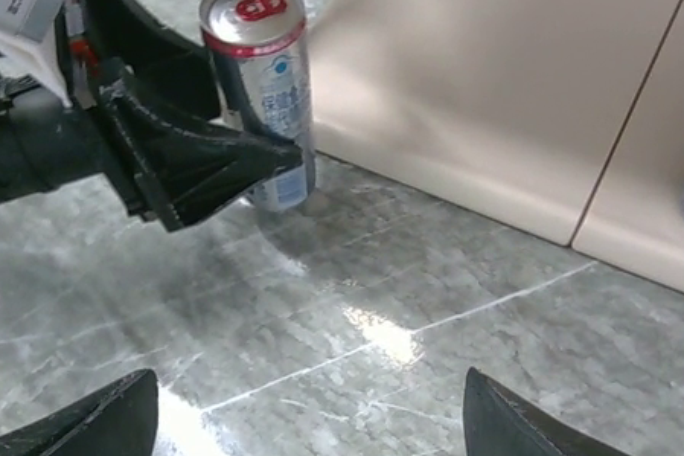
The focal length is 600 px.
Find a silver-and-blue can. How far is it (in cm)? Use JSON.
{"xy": [253, 16], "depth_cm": 28.7}
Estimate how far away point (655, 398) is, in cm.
35.1
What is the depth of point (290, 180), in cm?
37.8
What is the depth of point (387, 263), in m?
0.404
